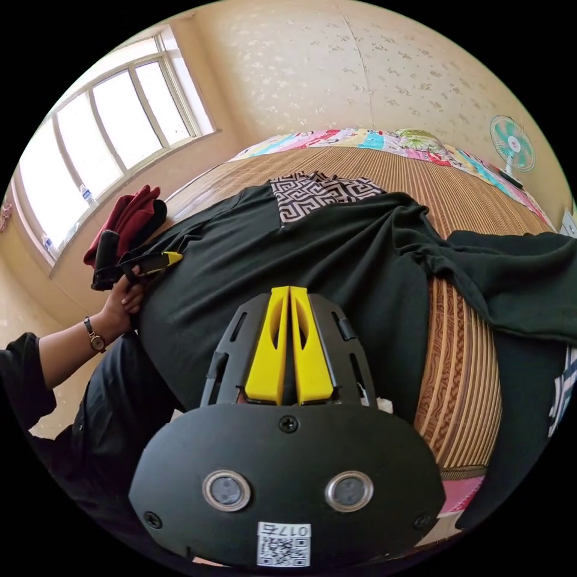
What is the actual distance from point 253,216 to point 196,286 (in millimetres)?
172

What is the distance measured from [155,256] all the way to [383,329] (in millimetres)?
395

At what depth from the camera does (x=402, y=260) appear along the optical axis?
18.5 centimetres

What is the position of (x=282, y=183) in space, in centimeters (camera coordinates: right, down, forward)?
(-1.2, -27.9, 36.9)

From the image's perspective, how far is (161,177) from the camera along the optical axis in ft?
3.412

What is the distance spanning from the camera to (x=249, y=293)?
0.216m

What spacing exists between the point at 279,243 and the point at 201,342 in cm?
17.7

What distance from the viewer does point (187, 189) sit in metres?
0.746

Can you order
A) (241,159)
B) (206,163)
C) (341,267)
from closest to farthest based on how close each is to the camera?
(341,267), (241,159), (206,163)

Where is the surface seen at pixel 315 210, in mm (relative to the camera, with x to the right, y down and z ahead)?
(47, -140, 258)

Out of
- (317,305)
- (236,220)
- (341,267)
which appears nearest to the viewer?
(317,305)

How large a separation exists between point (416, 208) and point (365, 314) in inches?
8.71

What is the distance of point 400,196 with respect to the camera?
240mm

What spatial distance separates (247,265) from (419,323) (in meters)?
0.228

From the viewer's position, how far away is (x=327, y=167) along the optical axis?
44.2 centimetres

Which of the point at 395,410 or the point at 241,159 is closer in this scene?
the point at 395,410

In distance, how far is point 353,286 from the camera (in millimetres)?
186

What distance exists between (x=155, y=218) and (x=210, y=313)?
56.4 centimetres

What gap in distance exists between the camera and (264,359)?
0.072m

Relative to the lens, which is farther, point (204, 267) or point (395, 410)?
point (204, 267)

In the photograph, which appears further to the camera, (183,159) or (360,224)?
(183,159)

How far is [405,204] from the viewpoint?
238 mm

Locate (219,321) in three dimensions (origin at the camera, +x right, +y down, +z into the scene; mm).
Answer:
(-86, 34, 201)
